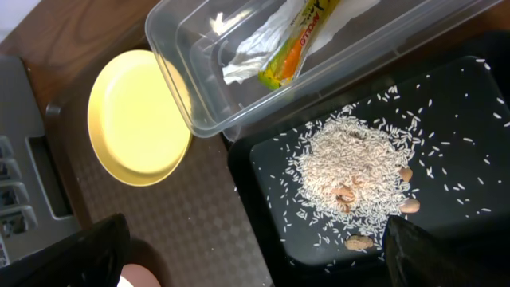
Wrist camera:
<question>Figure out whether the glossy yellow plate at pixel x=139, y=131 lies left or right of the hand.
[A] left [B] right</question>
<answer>A</answer>
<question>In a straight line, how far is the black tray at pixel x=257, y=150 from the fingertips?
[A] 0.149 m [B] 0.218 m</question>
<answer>B</answer>
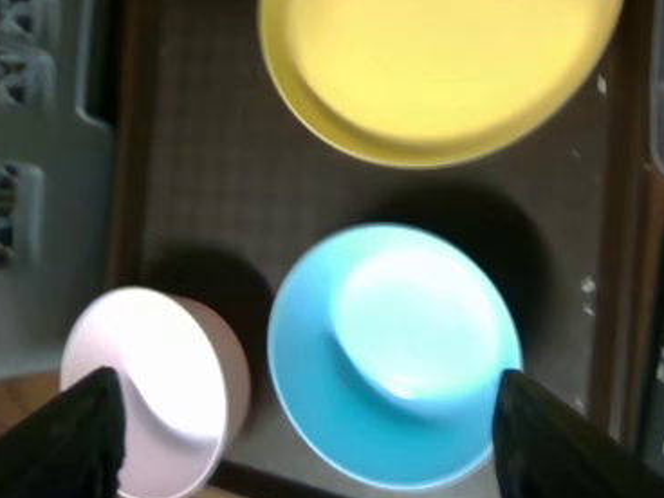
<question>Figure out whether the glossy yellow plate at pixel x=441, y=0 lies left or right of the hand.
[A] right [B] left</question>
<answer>A</answer>
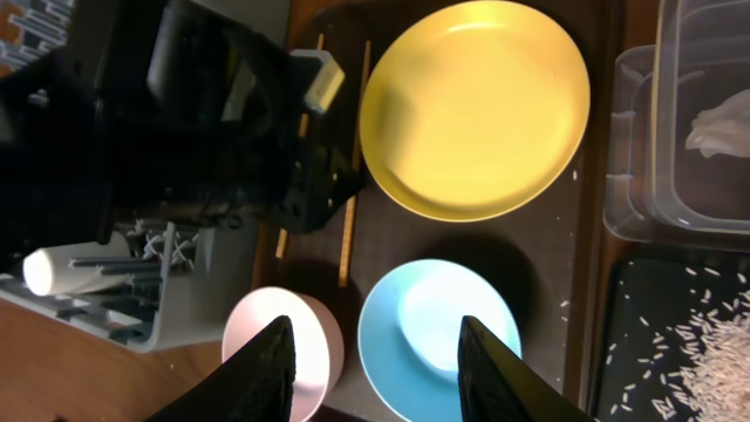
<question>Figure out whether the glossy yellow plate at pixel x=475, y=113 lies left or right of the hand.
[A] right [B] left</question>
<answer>A</answer>
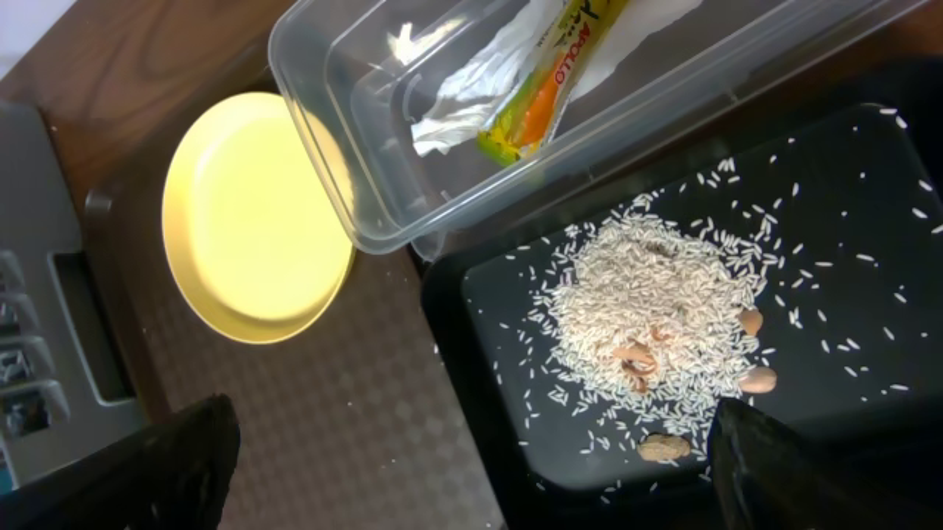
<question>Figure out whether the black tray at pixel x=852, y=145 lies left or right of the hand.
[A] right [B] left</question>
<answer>A</answer>
